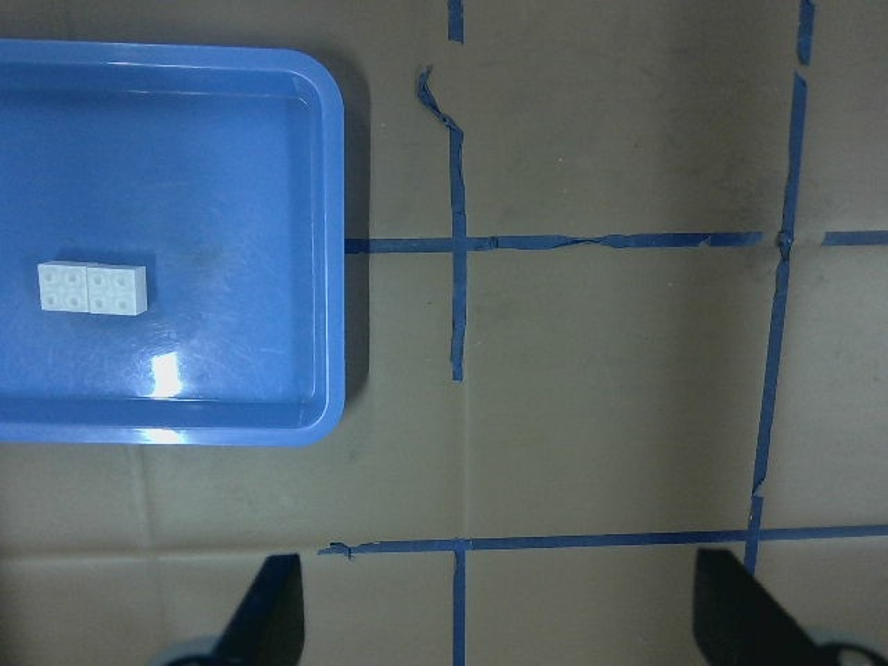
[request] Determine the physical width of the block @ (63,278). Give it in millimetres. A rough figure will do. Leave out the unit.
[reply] 33
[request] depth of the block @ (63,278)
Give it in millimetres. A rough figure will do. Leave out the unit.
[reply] 437
